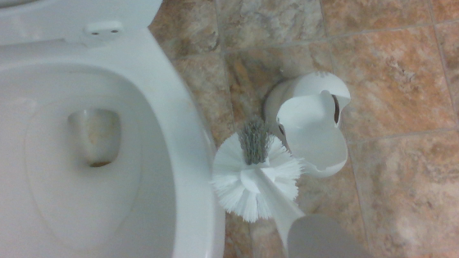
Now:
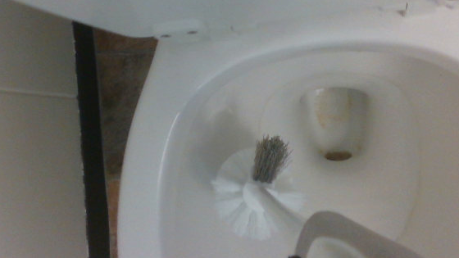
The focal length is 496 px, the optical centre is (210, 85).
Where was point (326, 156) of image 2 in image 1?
[92, 165]
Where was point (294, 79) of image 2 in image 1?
[55, 101]
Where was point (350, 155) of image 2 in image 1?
[109, 162]
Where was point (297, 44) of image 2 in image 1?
[21, 65]
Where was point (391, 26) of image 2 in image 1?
[80, 53]
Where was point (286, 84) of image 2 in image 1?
[48, 105]
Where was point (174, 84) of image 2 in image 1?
out of view
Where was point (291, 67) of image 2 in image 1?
[46, 90]
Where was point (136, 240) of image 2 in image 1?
out of view
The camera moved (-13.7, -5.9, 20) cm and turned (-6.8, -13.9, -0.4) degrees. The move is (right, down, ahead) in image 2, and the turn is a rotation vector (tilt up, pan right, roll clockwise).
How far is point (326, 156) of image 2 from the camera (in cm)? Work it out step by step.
Same point in image 1: (92, 165)
Lens distortion: small
Corrected for the turn = (92, 165) rotated by (6.8, 13.9, 0.4) degrees = (215, 103)
Parallax in x = 215 - 326 = -111 px
Pixels from centre = 215 - 210 = 5 px
Depth = (focal length * move right - pixels from centre * move ahead) / parallax = (496 * (-13.7) - 5 * 20) / (-111) = (-6795.2 - 100) / (-111) = -6895.2 / (-111) = 62.1 cm
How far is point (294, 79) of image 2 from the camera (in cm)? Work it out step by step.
Same point in image 1: (55, 101)
Lens distortion: small
Corrected for the turn = (55, 101) rotated by (6.8, 13.9, 0.4) degrees = (180, 42)
Parallax in x = 180 - 294 = -114 px
Pixels from centre = 180 - 210 = -30 px
Depth = (focal length * move right - pixels from centre * move ahead) / parallax = (496 * (-13.7) - (-30) * 20) / (-114) = (-6795.2 - (-600)) / (-114) = -6195.2 / (-114) = 54.3 cm
